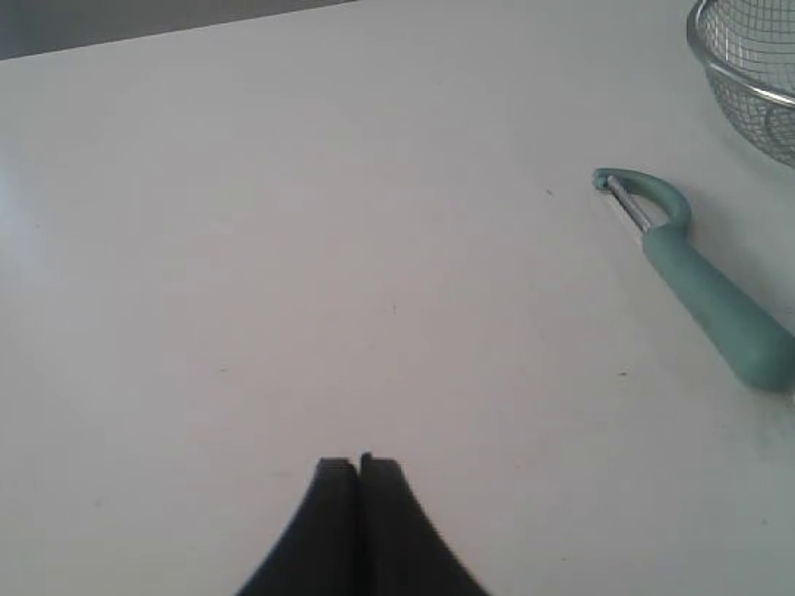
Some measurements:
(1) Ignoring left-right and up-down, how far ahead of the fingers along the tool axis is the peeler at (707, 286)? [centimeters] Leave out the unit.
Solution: 19.2
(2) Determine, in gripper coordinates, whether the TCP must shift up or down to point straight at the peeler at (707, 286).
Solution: down
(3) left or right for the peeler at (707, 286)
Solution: right
